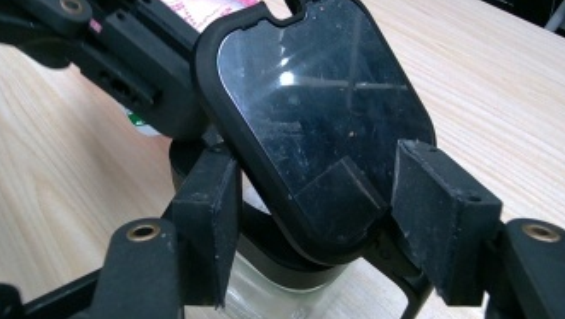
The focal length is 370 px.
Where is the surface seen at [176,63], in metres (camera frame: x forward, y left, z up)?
(0.105, 0.030, 0.027)

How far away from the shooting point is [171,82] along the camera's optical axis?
0.105 m

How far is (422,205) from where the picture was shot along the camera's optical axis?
0.270 feet

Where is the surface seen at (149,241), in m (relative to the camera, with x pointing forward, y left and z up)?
(0.064, 0.023, -0.014)

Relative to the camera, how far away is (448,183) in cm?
7.5

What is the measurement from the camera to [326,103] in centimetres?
11.6

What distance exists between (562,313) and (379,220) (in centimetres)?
5.1

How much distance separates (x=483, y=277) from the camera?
0.070 m

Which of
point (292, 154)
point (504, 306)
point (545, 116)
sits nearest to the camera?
point (504, 306)

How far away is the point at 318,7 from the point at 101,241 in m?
0.156

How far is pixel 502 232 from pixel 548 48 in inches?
17.82

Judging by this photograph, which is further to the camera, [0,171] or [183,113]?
[0,171]

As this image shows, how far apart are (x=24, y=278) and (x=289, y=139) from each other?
0.497 ft

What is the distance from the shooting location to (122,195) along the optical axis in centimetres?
21.1

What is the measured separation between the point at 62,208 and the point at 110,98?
92 millimetres

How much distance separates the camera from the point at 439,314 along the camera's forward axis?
0.189 meters

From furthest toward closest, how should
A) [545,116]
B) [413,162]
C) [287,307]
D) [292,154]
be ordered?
1. [545,116]
2. [287,307]
3. [292,154]
4. [413,162]

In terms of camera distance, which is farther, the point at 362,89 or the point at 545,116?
the point at 545,116

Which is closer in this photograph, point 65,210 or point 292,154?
point 292,154

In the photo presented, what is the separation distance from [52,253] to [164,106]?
0.124m

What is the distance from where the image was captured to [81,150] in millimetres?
228

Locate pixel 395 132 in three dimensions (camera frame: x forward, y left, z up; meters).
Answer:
(0.124, -0.038, 0.009)

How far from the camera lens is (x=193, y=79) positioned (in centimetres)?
10.3
